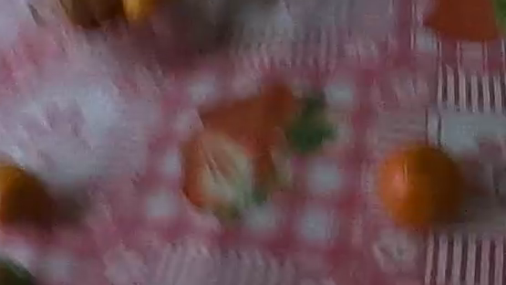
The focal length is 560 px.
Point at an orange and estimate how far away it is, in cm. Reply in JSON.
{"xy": [418, 182], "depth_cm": 22.4}
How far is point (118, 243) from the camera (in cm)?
27.7
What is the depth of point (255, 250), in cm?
25.6
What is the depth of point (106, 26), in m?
0.319
